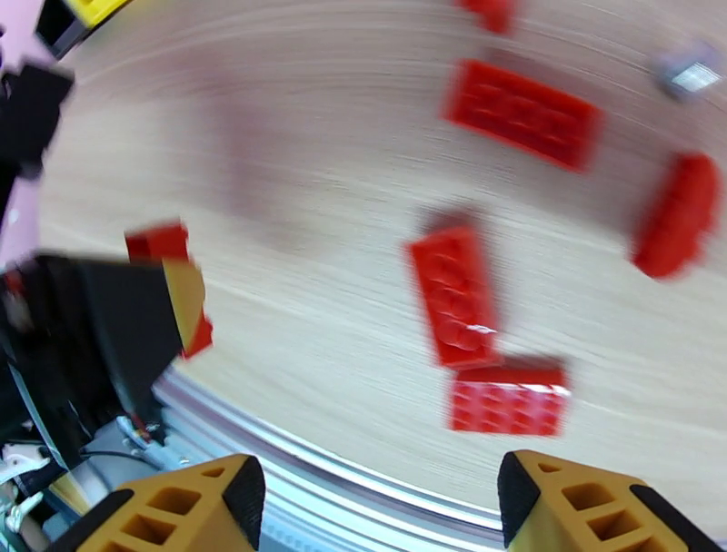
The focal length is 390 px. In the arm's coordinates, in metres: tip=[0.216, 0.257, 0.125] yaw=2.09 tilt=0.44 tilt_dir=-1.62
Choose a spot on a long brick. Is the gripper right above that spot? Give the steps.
Long brick: at (454, 294)
Spot straight below the gripper: (457, 343)
Gap right in the image ≈ -0.002 m
Gap up in the image ≈ 0.023 m
Image right, in the arm's axes = (cos(yaw), sin(yaw)) = (cos(2.09), sin(2.09)) = (-0.496, 0.868)
Image up, in the arm's axes = (-sin(yaw), cos(yaw)) = (-0.868, -0.496)
Move = gap right × image right + gap up × image up = -0.002 × (-0.496, 0.868) + 0.023 × (-0.868, -0.496) = (-0.019, -0.013) m
New position = tip + move = (0.216, 0.257) + (-0.019, -0.013) = (0.197, 0.244) m
Length of the move = √((-0.019)² + (-0.013)²) = 0.023 m
Lined up (within 0.02 m)? 0.023 ≥ 0.02, so no
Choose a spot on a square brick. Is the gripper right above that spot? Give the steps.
Square brick: at (506, 398)
Spot straight below the gripper: (457, 343)
Gap right in the image ≈ 0.028 m
Gap up in the image ≈ -0.028 m
Image right, in the arm's axes = (cos(yaw), sin(yaw)) = (cos(2.09), sin(2.09)) = (-0.496, 0.868)
Image up, in the arm's axes = (-sin(yaw), cos(yaw)) = (-0.868, -0.496)
Move = gap right × image right + gap up × image up = 0.028 × (-0.496, 0.868) + (-0.028) × (-0.868, -0.496) = (0.010, 0.038) m
New position = tip + move = (0.216, 0.257) + (0.010, 0.038) = (0.226, 0.295) m
Length of the move = √(0.010² + 0.038²) = 0.039 m
Lined up (within 0.02 m)? 0.039 ≥ 0.02, so no
